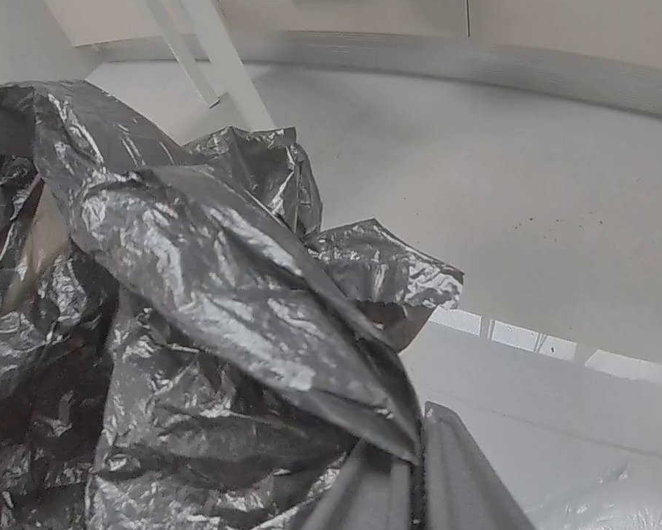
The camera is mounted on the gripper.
deeper object, the point at (605, 515) vs the point at (544, 376) ... The point at (544, 376).
the point at (466, 409) range from camera ... 13.0 inches.
measured depth of the point at (466, 32) ... 16.2 inches.
the point at (582, 121) camera distance ... 16.9 inches.
the point at (544, 376) distance from the point at (435, 363) ... 4.0 inches.
